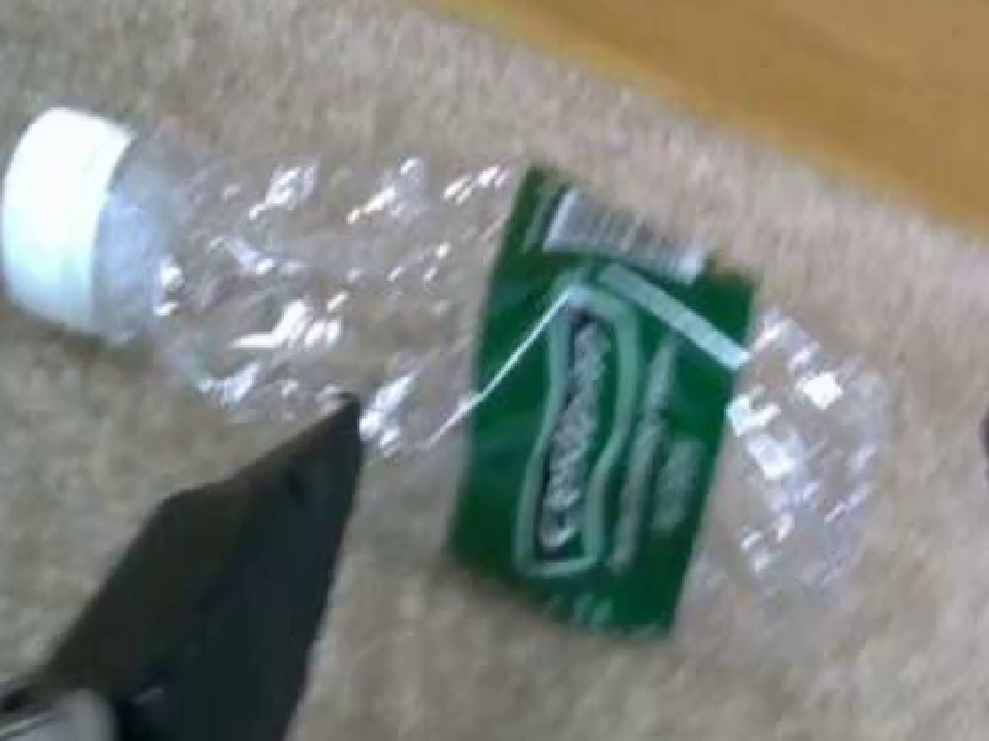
To grasp the green label @ [613, 333], the gripper must open about 4.6 centimetres.
The camera sees the bottle cap @ [70, 151] at a depth of 15.6 centimetres.
